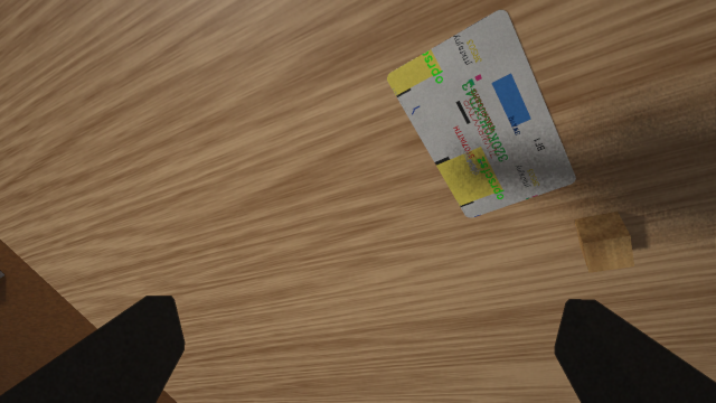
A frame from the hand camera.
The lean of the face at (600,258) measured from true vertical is 90 degrees.
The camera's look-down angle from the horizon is 53 degrees.
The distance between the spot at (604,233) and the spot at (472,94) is 0.088 m.
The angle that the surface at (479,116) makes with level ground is 0 degrees.
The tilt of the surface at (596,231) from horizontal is 90 degrees.
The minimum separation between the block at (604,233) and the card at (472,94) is 0.021 m.
